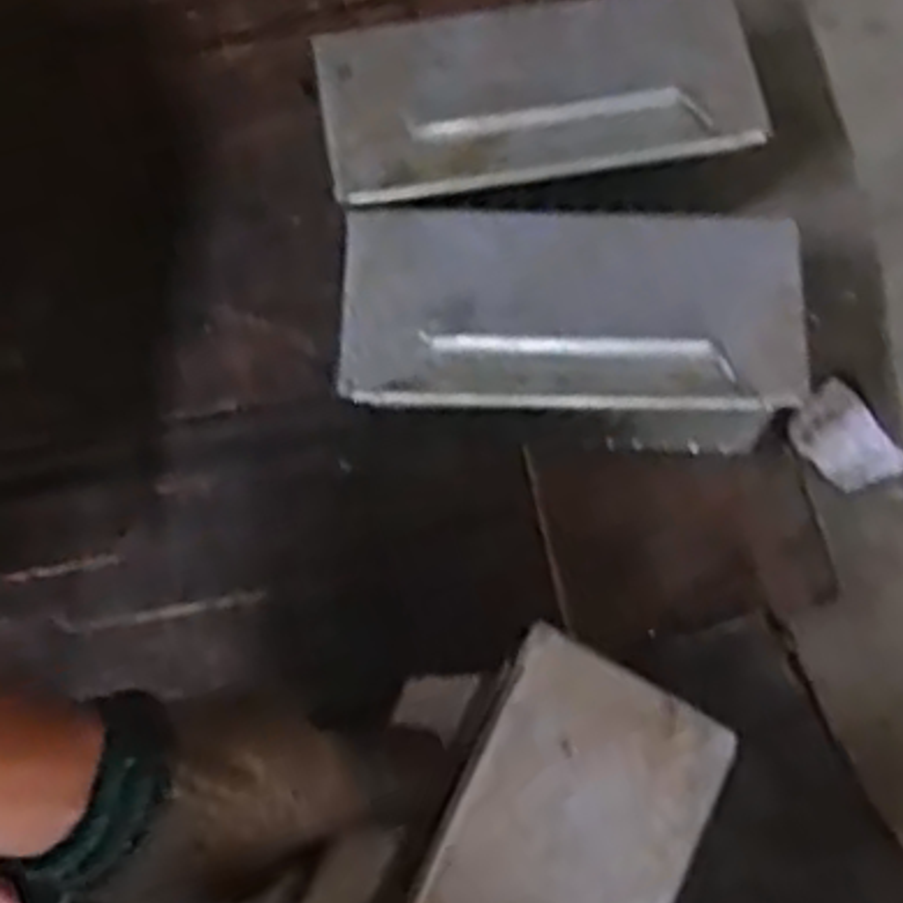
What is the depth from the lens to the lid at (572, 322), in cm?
58.7
